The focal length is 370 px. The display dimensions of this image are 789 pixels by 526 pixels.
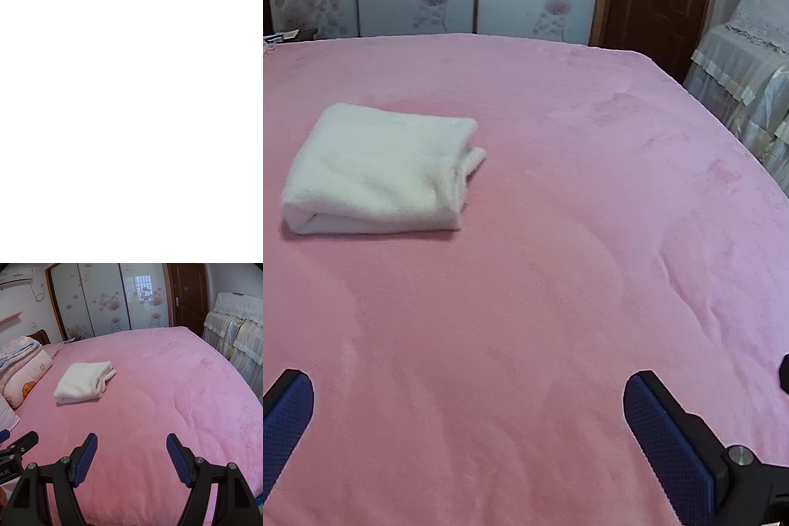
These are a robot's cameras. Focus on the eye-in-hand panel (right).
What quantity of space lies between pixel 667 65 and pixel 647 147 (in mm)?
2589

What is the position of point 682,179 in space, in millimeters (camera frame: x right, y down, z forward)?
(326, -168, 711)

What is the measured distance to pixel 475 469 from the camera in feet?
0.972

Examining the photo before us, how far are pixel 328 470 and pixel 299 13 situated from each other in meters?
2.573

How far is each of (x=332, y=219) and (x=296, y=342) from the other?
0.195 meters

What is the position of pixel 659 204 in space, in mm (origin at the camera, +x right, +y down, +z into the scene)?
(242, -103, 632)

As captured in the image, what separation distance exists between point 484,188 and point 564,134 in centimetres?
28.3

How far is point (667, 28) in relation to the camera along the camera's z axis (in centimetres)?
248.8

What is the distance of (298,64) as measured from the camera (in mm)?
1033

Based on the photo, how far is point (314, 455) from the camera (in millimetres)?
269

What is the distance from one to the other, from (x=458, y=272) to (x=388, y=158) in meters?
0.214

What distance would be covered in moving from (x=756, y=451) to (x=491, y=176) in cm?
56.8

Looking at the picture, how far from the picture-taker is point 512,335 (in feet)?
1.325

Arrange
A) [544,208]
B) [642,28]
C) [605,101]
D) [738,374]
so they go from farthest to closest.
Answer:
[642,28] > [605,101] > [544,208] > [738,374]

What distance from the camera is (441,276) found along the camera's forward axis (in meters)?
0.446

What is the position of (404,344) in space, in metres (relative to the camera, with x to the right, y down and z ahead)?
(-0.126, 0.087, 0.373)

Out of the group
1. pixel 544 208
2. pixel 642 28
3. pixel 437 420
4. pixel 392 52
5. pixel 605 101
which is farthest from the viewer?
pixel 642 28

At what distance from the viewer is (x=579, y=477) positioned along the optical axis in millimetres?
305

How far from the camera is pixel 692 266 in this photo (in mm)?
531

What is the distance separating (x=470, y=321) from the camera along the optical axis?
40.9cm

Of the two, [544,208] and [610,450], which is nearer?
[610,450]

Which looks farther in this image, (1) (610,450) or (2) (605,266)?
(2) (605,266)

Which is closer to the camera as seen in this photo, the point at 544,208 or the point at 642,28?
the point at 544,208
